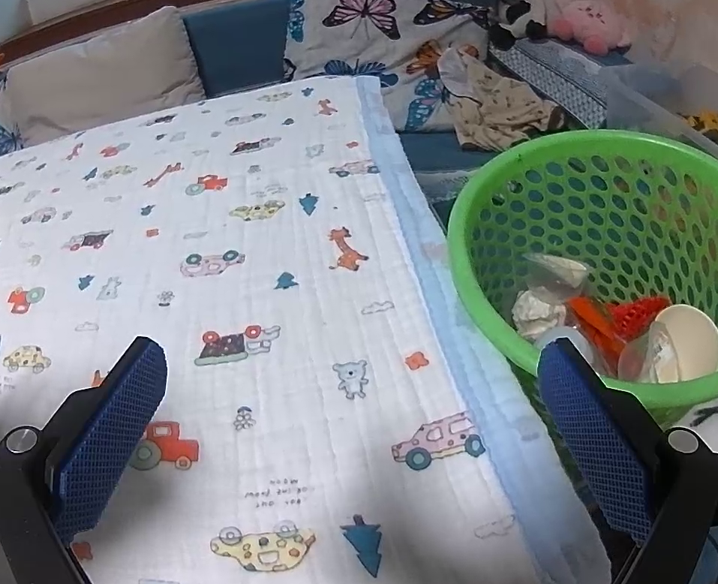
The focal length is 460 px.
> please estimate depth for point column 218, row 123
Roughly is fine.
56 cm, roughly.
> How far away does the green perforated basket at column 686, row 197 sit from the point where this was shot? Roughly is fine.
Around 33 cm.
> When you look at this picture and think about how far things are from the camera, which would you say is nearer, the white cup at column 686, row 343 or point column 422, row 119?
The nearer one is the white cup at column 686, row 343.
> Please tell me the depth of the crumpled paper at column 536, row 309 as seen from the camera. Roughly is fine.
Roughly 39 cm.
